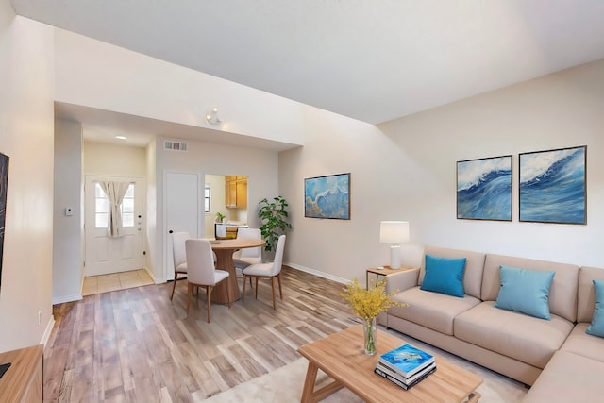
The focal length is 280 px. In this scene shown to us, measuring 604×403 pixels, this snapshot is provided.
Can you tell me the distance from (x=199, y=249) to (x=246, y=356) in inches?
54.7

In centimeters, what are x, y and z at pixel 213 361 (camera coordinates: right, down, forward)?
(-80, 144, 248)

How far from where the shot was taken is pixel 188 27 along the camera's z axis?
1950mm

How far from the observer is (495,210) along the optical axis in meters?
3.00

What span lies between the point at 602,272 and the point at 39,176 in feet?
16.1

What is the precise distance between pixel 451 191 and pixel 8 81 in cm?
405

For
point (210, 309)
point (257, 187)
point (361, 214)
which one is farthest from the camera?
point (257, 187)

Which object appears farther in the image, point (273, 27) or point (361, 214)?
point (361, 214)

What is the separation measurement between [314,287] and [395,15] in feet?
12.8

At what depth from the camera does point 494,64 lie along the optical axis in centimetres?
246

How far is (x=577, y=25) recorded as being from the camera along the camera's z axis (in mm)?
1926

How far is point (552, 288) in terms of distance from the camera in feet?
8.00

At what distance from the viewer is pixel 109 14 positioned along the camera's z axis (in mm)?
1804

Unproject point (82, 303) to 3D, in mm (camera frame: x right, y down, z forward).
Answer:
(-3099, 1439, 3887)

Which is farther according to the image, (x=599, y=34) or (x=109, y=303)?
(x=109, y=303)

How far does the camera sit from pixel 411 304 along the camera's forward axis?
276 centimetres

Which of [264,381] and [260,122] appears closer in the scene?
[264,381]

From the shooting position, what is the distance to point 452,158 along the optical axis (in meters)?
3.36

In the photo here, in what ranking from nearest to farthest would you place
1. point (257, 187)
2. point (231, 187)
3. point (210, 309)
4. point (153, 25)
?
point (153, 25), point (210, 309), point (257, 187), point (231, 187)

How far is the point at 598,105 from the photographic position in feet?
7.94

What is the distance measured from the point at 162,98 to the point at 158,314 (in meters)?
2.98

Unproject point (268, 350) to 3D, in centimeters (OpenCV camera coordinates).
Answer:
(-32, 144, 265)

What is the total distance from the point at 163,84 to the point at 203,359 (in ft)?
12.0
